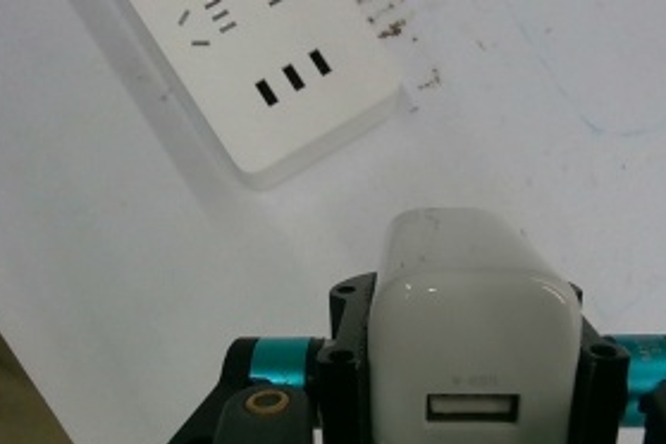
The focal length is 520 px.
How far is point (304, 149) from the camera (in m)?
0.235
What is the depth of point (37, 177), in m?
0.244
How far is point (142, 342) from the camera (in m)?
0.245
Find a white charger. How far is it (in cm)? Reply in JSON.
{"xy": [476, 323], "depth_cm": 7.4}
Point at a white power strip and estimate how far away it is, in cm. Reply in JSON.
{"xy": [285, 70], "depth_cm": 23.2}
